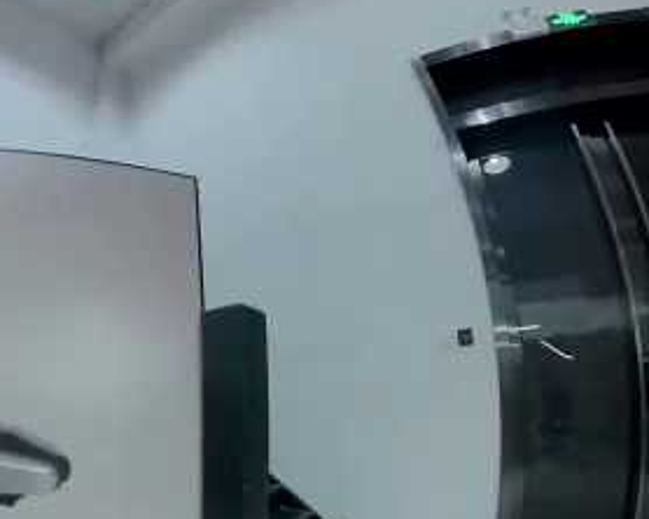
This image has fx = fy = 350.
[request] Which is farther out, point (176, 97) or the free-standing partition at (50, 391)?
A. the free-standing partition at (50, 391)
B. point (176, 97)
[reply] B
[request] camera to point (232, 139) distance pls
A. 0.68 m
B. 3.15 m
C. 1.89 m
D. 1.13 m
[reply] B
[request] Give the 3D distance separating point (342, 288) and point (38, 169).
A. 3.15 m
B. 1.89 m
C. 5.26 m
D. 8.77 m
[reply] B
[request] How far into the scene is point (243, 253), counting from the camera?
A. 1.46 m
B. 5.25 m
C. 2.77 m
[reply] C
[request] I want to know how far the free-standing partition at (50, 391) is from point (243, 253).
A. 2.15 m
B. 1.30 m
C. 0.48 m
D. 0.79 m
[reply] A
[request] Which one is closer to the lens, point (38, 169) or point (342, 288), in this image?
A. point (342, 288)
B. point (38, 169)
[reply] B
